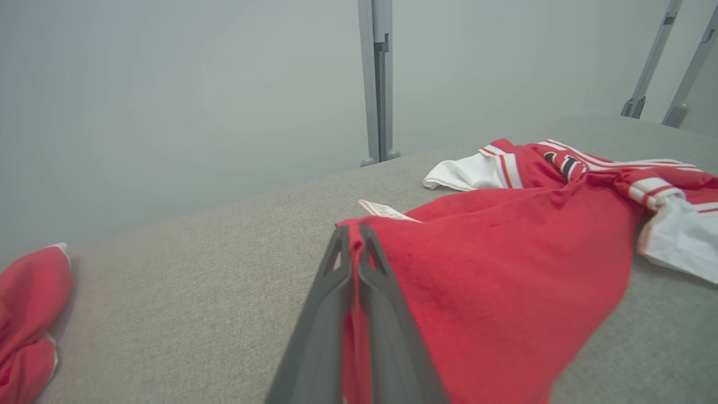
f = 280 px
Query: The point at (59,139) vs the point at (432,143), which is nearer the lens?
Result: The point at (59,139).
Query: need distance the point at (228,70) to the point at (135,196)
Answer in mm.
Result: About 299 millimetres.
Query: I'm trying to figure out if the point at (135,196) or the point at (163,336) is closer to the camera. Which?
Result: The point at (163,336).
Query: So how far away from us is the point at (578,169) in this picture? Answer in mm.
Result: About 215 millimetres.
